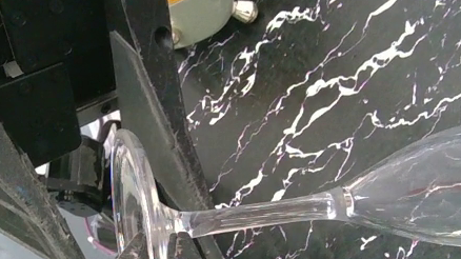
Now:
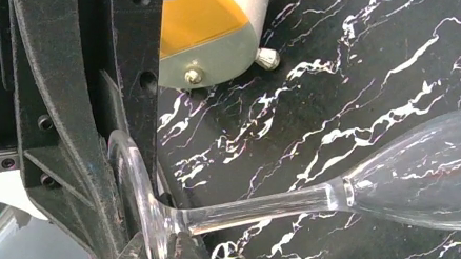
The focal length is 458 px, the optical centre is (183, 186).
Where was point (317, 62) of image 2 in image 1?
[296, 10]
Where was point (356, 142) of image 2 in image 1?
[340, 92]
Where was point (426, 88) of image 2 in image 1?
[409, 29]
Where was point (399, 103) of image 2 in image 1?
[382, 47]
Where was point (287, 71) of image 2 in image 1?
[266, 22]
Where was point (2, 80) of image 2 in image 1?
moved
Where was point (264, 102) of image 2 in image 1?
[245, 57]
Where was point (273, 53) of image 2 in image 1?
[250, 5]
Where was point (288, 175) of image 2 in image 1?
[275, 130]
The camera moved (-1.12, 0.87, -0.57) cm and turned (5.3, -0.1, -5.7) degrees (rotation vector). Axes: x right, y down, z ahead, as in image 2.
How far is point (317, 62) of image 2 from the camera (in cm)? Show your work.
Match in image 1: (296, 10)
Lens distortion: small
Corrected for the turn = (296, 10) rotated by (-5.3, 0.1, 5.7) degrees = (308, 69)
Disparity in x = 308 − 317 = -9 px, too small to triangulate
Depth ≈ 50.9 cm
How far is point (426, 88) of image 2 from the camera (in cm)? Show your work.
Match in image 1: (409, 29)
Lens distortion: small
Corrected for the turn = (409, 29) rotated by (-5.3, 0.1, 5.7) degrees = (417, 97)
Disparity in x = 417 − 426 = -9 px, too small to triangulate
Depth ≈ 40.6 cm
